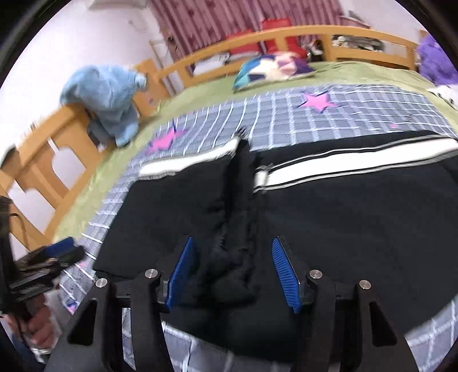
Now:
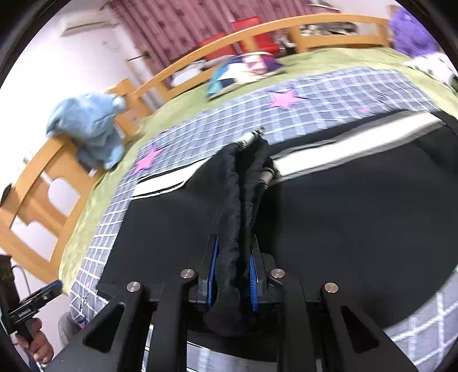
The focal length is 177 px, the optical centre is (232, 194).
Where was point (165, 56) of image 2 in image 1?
[190, 44]
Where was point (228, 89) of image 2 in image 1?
[256, 84]
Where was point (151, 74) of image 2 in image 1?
[173, 59]
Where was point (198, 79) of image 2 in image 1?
[222, 71]
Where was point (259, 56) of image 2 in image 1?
[290, 57]
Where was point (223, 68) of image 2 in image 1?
[253, 63]
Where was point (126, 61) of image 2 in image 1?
[150, 43]
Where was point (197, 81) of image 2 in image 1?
[220, 73]
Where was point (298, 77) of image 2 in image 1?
[330, 83]
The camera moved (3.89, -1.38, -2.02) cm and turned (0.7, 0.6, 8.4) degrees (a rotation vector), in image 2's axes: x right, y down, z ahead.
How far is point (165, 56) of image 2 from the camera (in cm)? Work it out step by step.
Same point in image 1: (190, 44)
Lens distortion: too large to triangulate
Depth by eye ≈ 170.8 cm
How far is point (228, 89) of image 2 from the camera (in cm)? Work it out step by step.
Same point in image 1: (256, 84)
Lens distortion: too large to triangulate
Depth by eye ≈ 62.5 cm
